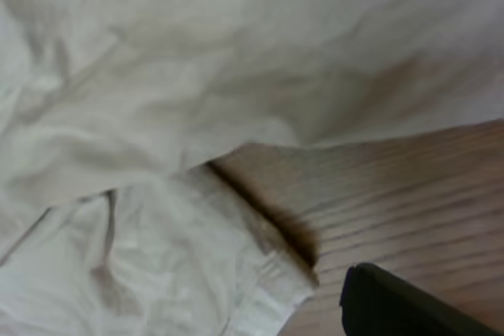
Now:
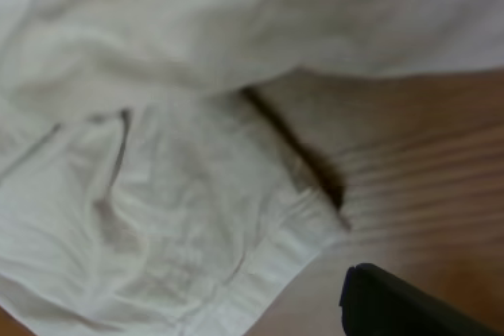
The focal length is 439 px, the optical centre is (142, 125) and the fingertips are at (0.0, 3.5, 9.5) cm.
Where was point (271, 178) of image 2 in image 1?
[240, 242]
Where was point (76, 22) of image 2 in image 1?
[52, 121]
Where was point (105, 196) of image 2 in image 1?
[102, 263]
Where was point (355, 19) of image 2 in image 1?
[286, 99]
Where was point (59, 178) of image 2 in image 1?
[63, 248]
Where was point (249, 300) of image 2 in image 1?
out of view
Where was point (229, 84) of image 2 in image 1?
[185, 164]
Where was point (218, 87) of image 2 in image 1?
[177, 167]
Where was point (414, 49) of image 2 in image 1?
[340, 121]
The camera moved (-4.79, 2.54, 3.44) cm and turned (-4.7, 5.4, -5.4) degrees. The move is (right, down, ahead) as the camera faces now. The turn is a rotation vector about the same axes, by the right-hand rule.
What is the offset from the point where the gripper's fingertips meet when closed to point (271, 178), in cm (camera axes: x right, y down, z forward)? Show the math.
Same point in image 1: (240, 242)
Lens distortion: small
With the camera's turn undone = (240, 242) rotated by (4.7, -5.4, 5.4) degrees = (187, 209)
Shift in x = 187 - 271 = -84 px
Pixels from centre = 187 - 142 = 45 px
Depth = (focal length · move right - pixels from centre · move ahead) / shift = (439 · (-4.79) - 45 · 3.44) / (-84) = (-2102.81 - 154.8) / (-84) = -2257.61 / (-84) = 26.9 cm
Right of the camera = (x - centre x) · depth / focal length = (271 - 142) · 26.9 / 439 = 7.9 cm
Down from the camera = (y - centre y) · depth / focal length = (178 - 125) · 26.9 / 439 = 3.2 cm
From the fingertips = (right, down, depth) - fingertips = (7.9, 3.2, 26.9) - (0.0, 3.5, 9.5) = (7.9, -0.3, 17.4) cm
Between the fingers? no
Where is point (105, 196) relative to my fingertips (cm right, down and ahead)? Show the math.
Same point in image 1: (102, 263)
Lens distortion: small
With the camera's turn undone = (102, 263) rotated by (4.7, -5.4, 5.4) degrees = (50, 220)
Shift in x = 50 - 105 = -55 px
Pixels from centre = 50 - 142 = -92 px
Depth = (focal length · move right - pixels from centre · move ahead) / shift = (439 · (-4.79) - (-92) · 3.44) / (-55) = (-2102.81 - (-316.48)) / (-55) = -1786.33 / (-55) = 32.5 cm
Right of the camera = (x - centre x) · depth / focal length = (105 - 142) · 32.5 / 439 = -2.7 cm
Down from the camera = (y - centre y) · depth / focal length = (196 - 125) · 32.5 / 439 = 5.3 cm
From the fingertips = (right, down, depth) - fingertips = (-2.7, 5.3, 32.5) - (0.0, 3.5, 9.5) = (-2.7, 1.8, 23.0) cm
Between the fingers? no
